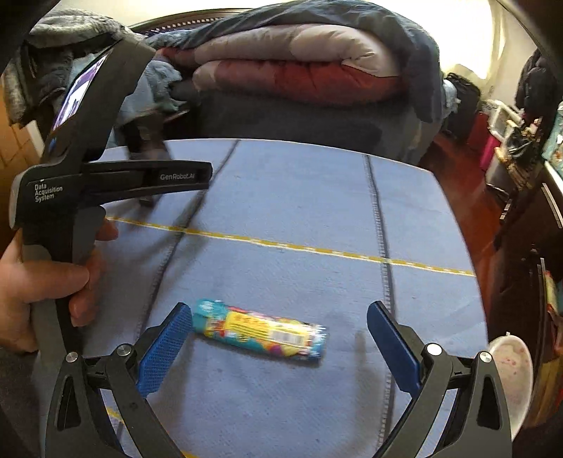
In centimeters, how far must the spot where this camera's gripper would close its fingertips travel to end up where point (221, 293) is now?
3.9

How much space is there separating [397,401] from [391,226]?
0.460ft

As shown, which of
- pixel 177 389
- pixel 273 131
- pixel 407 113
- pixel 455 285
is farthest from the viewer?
pixel 273 131

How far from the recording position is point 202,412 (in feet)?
0.295

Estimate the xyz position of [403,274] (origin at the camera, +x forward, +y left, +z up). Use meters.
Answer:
(0.144, -0.095, -0.024)

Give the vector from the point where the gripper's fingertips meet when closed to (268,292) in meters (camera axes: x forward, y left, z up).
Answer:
(0.008, 0.007, 0.004)

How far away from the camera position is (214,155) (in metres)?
0.234

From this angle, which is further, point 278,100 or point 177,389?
point 278,100

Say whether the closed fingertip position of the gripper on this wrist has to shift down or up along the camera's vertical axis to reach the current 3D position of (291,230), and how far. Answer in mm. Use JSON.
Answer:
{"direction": "up", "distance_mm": 46}

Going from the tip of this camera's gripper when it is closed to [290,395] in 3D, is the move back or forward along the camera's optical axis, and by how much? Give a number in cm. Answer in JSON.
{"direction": "back", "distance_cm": 3.1}

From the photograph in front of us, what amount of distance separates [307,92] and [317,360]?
381 mm

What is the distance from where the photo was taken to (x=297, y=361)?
11.1 cm

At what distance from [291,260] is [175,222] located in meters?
0.106

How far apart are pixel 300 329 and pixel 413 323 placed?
3.24 inches

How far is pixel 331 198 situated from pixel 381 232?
55mm

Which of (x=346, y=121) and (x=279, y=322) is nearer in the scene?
(x=279, y=322)

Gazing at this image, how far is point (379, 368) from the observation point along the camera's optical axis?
0.105m

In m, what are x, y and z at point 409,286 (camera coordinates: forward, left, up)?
(0.137, -0.098, -0.033)

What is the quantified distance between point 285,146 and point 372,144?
0.165 metres

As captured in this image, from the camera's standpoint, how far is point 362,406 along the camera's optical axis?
0.301ft

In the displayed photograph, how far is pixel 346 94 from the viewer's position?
0.268m

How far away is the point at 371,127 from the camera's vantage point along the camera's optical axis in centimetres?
29.5

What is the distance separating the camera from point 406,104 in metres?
0.273

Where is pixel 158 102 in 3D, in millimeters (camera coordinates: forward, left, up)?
(455, 344, 404)

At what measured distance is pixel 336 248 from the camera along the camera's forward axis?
6.19 inches

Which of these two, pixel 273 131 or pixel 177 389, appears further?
pixel 273 131

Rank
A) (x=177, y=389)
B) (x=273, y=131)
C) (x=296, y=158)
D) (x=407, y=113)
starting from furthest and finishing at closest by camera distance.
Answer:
(x=273, y=131) → (x=407, y=113) → (x=296, y=158) → (x=177, y=389)
